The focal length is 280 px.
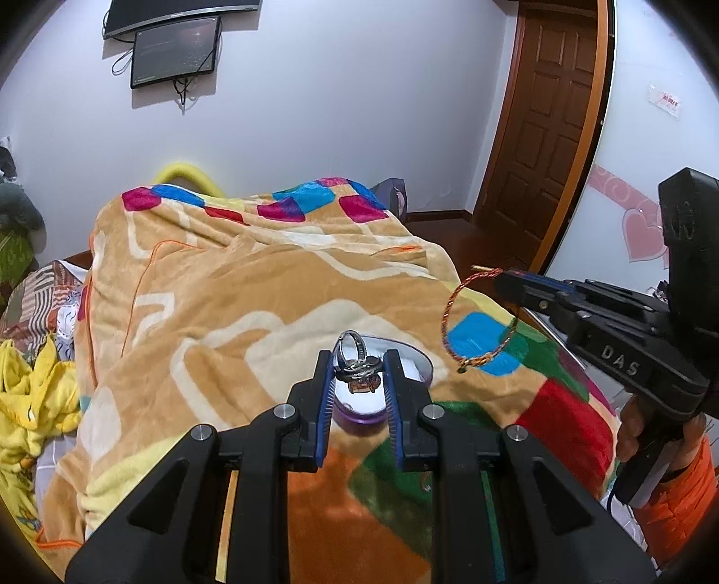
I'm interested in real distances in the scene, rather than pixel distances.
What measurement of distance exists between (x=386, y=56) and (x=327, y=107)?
0.466 m

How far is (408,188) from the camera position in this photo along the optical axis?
177.9 centimetres

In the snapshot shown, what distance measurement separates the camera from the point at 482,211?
2.027 meters

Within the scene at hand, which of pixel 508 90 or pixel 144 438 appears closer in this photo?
pixel 144 438

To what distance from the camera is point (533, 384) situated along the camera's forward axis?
0.863 ft

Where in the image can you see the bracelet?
(478, 320)

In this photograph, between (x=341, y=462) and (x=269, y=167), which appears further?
(x=269, y=167)

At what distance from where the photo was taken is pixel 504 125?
1575 millimetres

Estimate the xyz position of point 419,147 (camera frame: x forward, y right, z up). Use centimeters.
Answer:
(159.2, 37.9, 92.2)

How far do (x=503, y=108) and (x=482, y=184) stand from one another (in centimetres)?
66.5

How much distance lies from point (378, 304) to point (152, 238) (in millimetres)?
457

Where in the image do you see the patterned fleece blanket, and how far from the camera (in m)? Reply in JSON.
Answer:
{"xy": [215, 292], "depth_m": 0.312}

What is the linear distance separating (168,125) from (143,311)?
1088 millimetres

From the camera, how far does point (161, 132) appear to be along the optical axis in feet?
2.831

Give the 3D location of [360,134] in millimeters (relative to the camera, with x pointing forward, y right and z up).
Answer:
(1378, 1, 867)

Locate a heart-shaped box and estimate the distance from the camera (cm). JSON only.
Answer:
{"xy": [415, 366], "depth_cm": 25.0}

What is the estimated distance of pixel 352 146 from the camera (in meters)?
1.405

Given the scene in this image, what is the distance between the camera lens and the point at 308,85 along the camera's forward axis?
106.6cm

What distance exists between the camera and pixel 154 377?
0.740ft

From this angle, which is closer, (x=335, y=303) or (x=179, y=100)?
(x=335, y=303)
